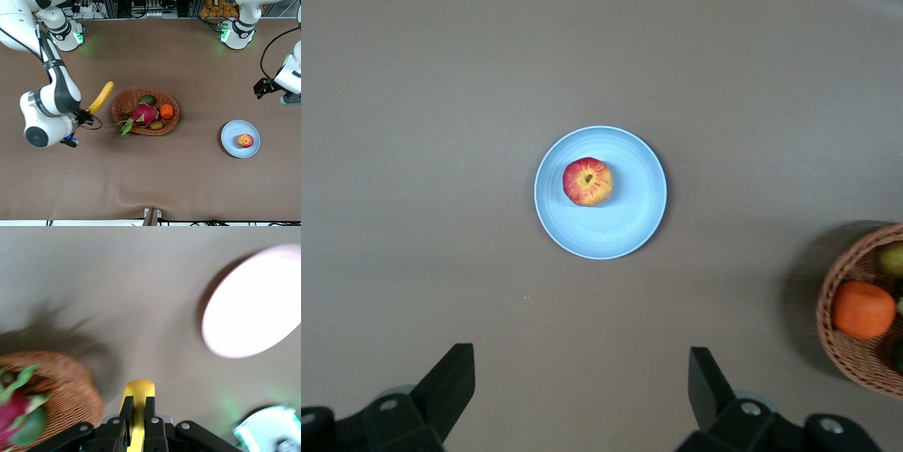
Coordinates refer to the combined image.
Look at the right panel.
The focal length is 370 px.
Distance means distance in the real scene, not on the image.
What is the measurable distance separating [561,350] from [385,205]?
0.384 m

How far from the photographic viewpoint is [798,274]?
0.551 m

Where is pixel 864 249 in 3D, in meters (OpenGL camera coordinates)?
(0.339, -0.025, -0.473)

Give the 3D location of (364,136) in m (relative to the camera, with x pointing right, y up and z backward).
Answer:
(-0.397, 0.155, -0.597)

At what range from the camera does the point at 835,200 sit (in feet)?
1.744

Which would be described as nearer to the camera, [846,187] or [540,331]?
[846,187]

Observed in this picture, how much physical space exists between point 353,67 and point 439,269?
0.355 metres

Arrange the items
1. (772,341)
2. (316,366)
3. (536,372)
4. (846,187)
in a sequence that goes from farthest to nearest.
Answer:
(316,366), (536,372), (772,341), (846,187)

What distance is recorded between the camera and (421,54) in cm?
57.1

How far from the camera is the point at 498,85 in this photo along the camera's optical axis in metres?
0.564

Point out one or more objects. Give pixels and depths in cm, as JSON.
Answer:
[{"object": "oval basket", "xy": [847, 349], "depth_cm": 52.2}, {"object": "pale blue plate", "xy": [625, 226], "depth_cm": 56.2}, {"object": "apple", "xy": [587, 182], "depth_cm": 50.5}]

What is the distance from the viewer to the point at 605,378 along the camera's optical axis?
604 millimetres

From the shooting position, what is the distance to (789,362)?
569mm

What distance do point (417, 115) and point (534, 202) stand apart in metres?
0.238

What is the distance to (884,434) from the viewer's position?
1.856ft

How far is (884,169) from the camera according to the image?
519 millimetres

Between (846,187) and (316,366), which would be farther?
(316,366)

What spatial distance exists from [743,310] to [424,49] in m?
0.645
